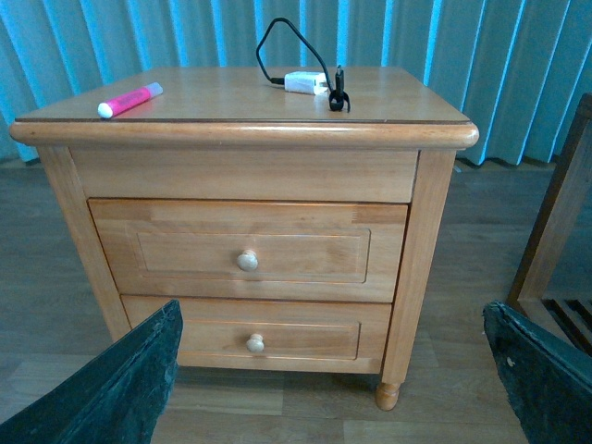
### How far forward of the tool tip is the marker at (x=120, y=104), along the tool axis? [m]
0.328 m

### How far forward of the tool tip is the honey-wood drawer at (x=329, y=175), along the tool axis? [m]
0.292 m

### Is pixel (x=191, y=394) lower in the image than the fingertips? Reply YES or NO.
YES

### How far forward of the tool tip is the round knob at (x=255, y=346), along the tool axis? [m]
0.289 m

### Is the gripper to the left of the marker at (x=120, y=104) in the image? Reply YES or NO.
NO

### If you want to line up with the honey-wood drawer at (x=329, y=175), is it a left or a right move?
Right

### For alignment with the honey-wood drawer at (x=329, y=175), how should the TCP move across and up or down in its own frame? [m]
0.026 m to the right; 0.080 m down

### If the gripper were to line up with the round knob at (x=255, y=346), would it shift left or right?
Left

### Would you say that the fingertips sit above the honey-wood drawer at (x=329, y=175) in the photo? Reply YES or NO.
NO

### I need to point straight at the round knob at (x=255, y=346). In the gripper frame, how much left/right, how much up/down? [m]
0.067 m to the left; 0.337 m down

